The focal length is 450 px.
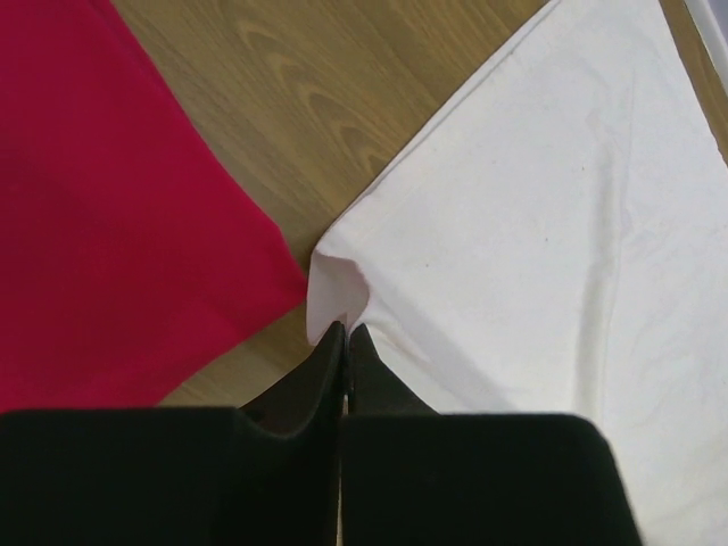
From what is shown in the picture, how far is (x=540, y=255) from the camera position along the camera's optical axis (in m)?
0.337

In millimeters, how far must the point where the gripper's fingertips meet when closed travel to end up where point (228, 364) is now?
128

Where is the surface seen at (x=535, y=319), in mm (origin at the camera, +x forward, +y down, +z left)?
(339, 31, -128)

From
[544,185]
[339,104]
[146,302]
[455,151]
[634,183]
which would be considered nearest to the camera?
[146,302]

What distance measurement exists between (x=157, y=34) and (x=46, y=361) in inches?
6.67

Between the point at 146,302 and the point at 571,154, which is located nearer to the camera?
the point at 146,302

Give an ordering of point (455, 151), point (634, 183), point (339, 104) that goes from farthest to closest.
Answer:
point (634, 183)
point (455, 151)
point (339, 104)

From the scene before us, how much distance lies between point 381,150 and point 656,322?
1.002 ft

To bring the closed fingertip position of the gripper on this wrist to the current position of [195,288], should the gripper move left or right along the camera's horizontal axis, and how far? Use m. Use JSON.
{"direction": "left", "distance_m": 0.083}

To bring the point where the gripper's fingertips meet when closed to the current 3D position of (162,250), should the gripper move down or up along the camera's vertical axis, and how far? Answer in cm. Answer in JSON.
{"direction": "up", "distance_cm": 3.3}

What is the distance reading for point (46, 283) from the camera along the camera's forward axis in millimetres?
204

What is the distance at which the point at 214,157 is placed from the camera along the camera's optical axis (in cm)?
23.6

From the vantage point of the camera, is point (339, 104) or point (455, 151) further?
point (455, 151)

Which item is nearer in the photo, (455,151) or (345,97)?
(345,97)

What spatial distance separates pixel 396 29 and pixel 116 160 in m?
0.182

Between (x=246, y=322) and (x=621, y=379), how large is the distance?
0.327m

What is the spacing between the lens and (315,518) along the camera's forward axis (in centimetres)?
6.7

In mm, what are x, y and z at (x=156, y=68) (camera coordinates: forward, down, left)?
(224, -106, 107)

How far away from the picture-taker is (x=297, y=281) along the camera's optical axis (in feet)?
0.847

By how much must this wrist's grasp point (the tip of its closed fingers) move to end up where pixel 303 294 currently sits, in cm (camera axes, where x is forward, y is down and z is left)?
(11.2, -1.0, 3.1)

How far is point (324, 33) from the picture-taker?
0.846 feet

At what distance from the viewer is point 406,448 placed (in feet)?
0.106

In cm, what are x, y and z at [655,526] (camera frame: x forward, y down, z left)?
(42.2, 23.7, -27.7)

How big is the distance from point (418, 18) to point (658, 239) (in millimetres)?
283

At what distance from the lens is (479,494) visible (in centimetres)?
3.0

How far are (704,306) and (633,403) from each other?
127 millimetres

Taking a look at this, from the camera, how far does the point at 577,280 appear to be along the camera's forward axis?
1.162ft
